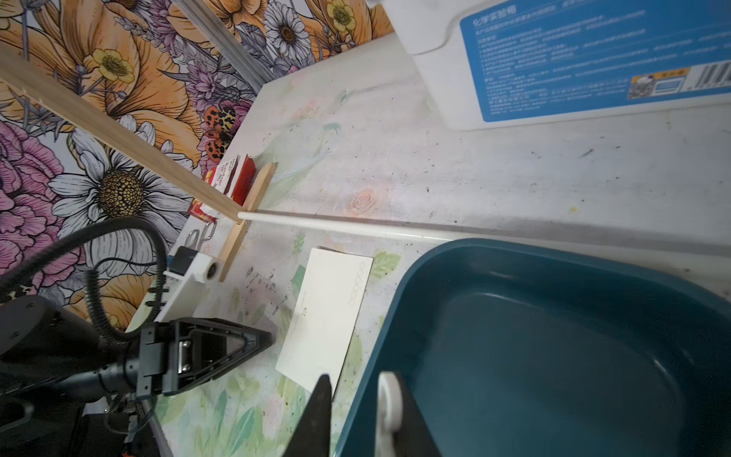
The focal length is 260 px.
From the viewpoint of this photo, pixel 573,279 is 5.8 inches away.
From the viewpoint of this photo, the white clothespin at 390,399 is 3.1 inches away.
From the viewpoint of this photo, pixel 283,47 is 25.2 inches away.
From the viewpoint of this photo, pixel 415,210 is 11.2 inches away.
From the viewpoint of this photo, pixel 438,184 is 11.1 inches away.
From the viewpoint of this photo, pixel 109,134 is 11.8 inches away.
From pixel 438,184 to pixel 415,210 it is 1.4 inches.
